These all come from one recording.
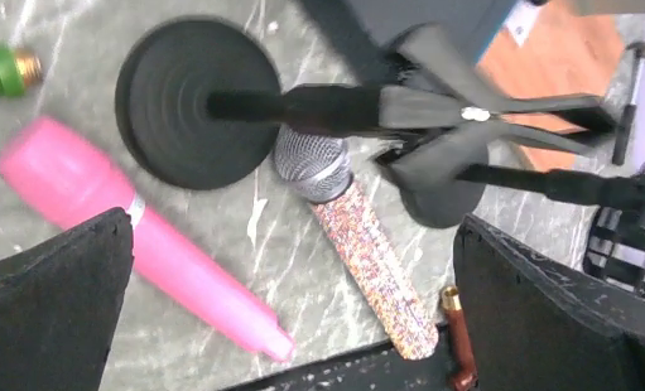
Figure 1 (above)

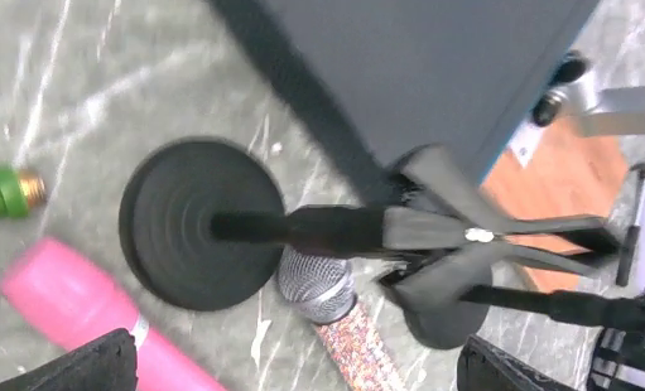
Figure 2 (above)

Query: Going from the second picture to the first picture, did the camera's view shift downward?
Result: yes
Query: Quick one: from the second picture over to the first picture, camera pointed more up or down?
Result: down
